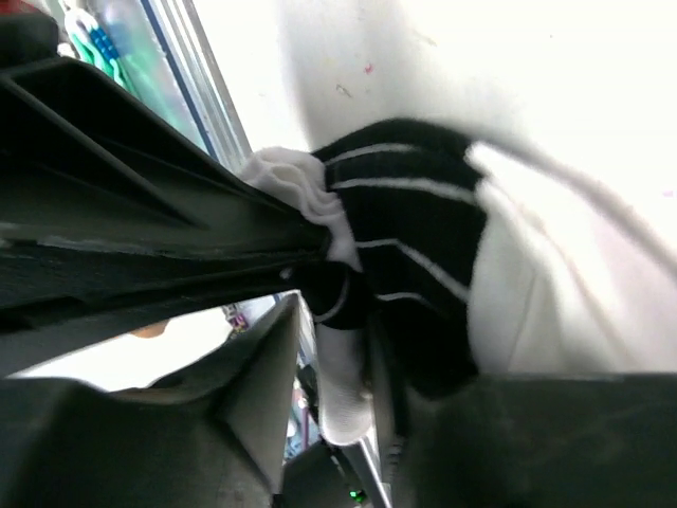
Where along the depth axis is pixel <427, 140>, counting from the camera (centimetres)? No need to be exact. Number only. 9
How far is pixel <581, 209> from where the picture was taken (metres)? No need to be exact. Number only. 0.06
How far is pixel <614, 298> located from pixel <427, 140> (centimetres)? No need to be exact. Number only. 4
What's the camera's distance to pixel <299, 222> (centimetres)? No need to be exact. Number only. 11
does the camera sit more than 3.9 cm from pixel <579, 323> Yes
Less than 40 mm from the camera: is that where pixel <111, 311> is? No
